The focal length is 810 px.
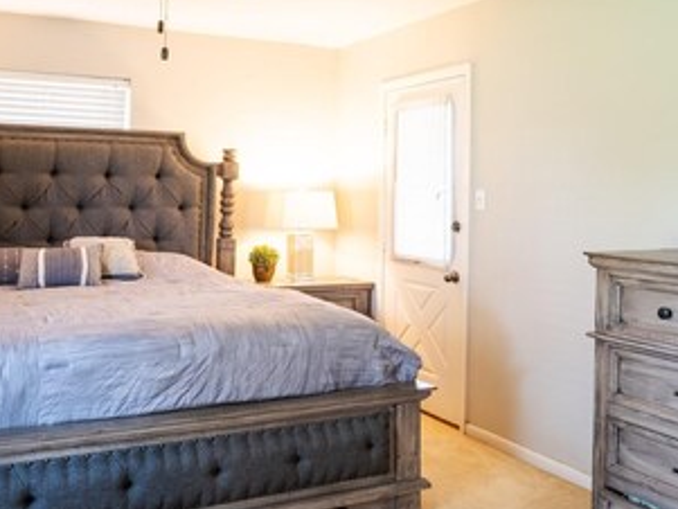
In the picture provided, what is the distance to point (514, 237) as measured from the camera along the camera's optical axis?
408 cm

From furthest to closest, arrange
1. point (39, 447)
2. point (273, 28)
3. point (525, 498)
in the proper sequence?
point (273, 28), point (525, 498), point (39, 447)

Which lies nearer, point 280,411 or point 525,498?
point 280,411

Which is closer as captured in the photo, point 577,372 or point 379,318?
point 577,372

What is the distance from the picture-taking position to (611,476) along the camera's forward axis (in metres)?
2.64

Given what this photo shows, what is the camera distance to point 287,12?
4.75m

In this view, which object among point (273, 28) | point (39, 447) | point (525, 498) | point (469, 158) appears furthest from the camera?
point (273, 28)

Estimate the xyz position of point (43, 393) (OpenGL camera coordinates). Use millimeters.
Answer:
(-924, -438, -2569)

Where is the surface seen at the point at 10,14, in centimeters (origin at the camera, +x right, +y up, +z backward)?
(-192, 140, -488)

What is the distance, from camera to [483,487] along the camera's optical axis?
11.7 feet

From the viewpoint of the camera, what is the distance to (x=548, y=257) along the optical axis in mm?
3854

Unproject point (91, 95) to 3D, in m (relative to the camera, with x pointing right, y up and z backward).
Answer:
(-1.52, 0.98, -5.11)

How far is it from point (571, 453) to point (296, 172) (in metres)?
2.87

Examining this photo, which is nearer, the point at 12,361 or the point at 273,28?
the point at 12,361

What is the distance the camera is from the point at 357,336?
10.1ft

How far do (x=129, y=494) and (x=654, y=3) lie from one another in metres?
2.76

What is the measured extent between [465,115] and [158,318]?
2.24m

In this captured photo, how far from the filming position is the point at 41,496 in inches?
101

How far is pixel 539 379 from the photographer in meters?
3.89

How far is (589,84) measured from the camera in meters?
3.63

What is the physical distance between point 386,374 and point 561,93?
164cm

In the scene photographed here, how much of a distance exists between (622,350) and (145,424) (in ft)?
5.20

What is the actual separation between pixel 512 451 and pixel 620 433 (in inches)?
59.2
